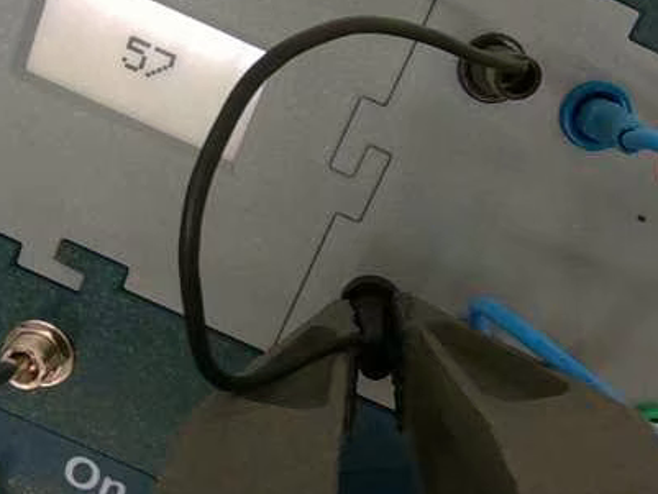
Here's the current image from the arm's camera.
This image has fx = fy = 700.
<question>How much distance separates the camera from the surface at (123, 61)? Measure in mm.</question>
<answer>It's 146 mm away.</answer>
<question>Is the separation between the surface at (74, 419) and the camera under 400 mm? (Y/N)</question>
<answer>Y</answer>
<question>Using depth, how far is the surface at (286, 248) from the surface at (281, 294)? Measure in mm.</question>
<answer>Just about 11 mm.</answer>
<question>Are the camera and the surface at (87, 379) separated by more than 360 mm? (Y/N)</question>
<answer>N</answer>
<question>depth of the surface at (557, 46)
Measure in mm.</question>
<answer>Looks like 138 mm.</answer>
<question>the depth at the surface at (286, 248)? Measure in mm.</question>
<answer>It's about 156 mm away.</answer>
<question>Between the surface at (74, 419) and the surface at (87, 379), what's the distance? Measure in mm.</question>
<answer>About 12 mm, straight-line.</answer>
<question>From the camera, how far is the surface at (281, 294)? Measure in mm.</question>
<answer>159 mm or so.</answer>
